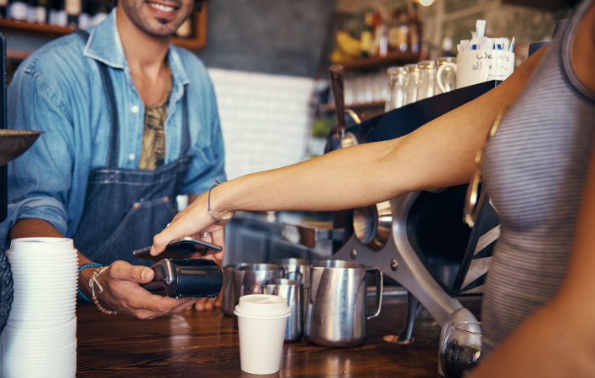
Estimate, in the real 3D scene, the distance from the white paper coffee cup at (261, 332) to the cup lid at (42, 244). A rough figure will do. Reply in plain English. It's about 0.3 meters.
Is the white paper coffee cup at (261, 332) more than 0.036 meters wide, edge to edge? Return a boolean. true
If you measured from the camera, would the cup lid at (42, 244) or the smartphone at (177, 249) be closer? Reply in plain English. The cup lid is nearer.
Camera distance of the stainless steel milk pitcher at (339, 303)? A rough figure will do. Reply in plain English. It's about 1.5 meters away.
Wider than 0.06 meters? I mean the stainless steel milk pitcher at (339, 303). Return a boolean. true
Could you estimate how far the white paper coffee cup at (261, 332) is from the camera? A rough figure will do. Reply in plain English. 1.3 meters from the camera.
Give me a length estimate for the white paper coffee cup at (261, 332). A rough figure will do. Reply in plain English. Around 0.1 meters long.
